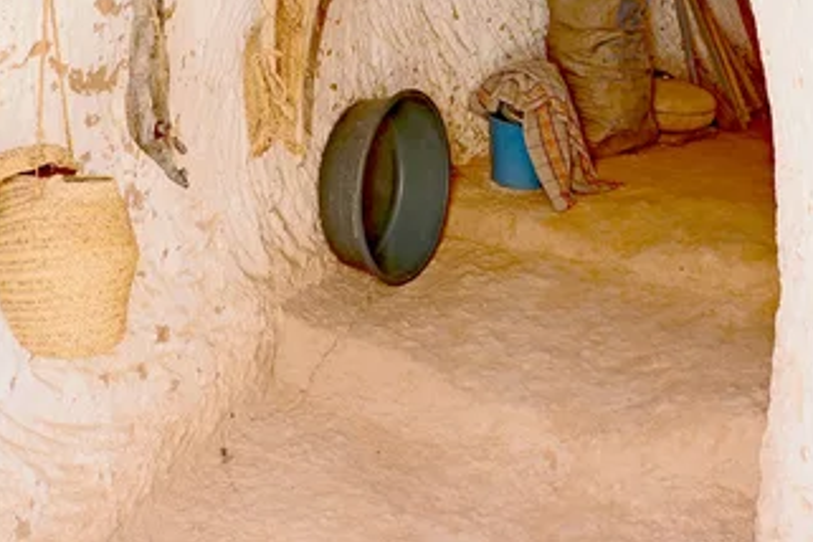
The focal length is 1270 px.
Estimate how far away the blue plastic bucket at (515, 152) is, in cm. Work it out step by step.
Edge pixels: (495, 113), (520, 192)
Actual span ≈ 26.0 cm
Span in the image = √((520 − 495)² + (192 − 113)²) = 83 px
Depth = focal length × actual span / span in the image = 1270 × 26.0 / 83 = 397.8 cm
